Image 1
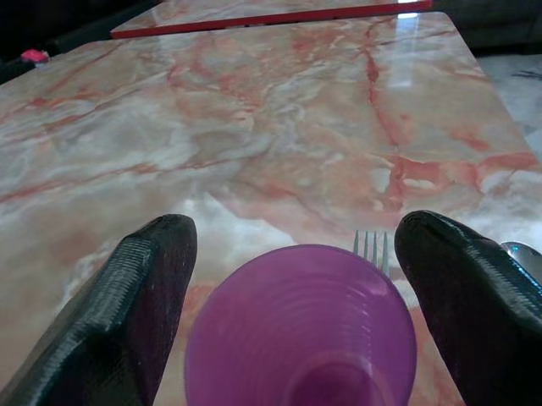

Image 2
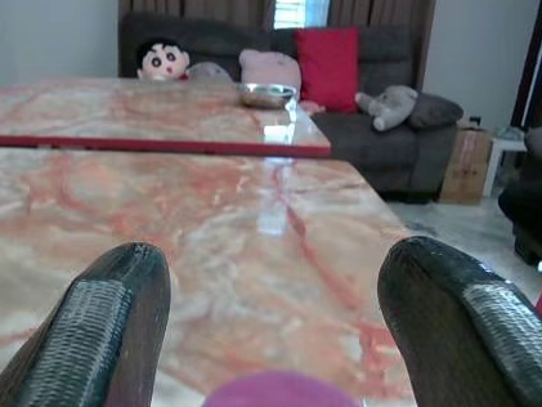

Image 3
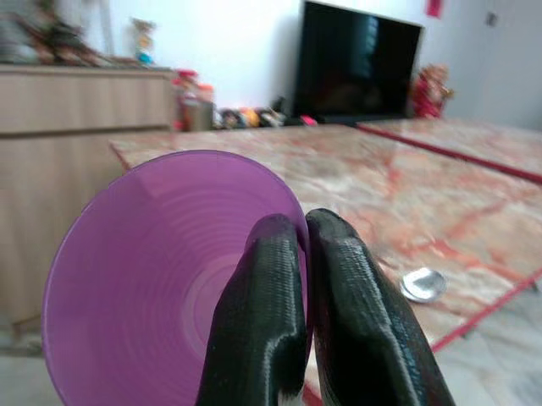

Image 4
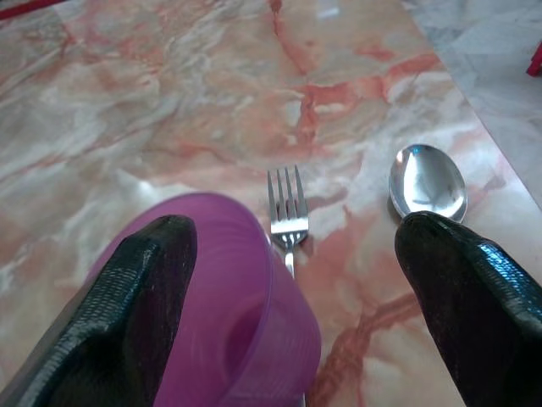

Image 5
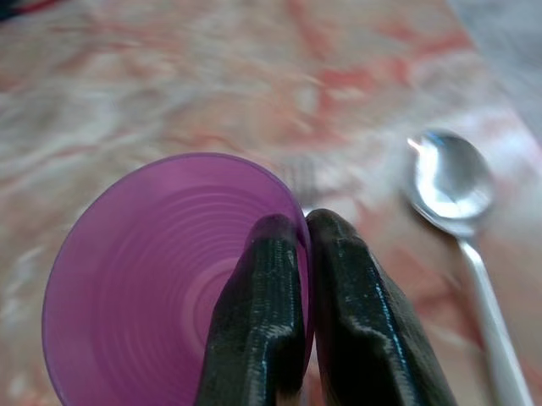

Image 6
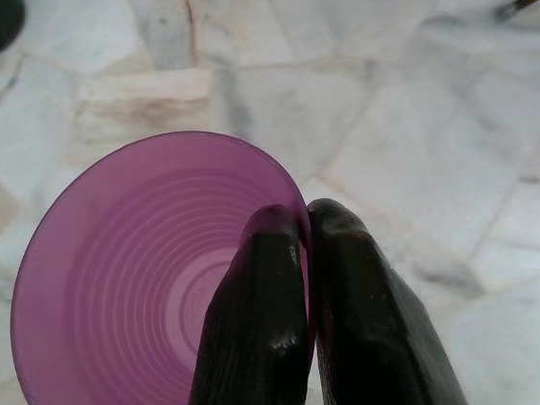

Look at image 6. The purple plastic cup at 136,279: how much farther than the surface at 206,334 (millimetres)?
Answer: 72 mm
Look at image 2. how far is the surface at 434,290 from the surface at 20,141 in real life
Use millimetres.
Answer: 1043 mm
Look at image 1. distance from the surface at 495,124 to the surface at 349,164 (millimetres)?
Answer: 159 mm
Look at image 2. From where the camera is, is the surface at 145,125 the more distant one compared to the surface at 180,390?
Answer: yes
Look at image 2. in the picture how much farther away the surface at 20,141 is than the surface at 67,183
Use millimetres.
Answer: 241 mm
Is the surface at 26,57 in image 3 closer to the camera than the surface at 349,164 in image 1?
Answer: no
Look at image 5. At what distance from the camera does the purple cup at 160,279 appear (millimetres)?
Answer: 141 mm
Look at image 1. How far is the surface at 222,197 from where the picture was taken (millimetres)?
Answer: 312 mm
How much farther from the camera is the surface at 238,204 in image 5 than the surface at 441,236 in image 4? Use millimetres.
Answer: 52 mm
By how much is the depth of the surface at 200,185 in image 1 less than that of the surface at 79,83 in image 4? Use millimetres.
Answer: 111 mm
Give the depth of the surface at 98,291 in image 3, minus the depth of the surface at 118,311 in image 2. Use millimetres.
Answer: 54 mm
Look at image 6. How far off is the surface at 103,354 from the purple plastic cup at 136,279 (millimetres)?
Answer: 27 mm
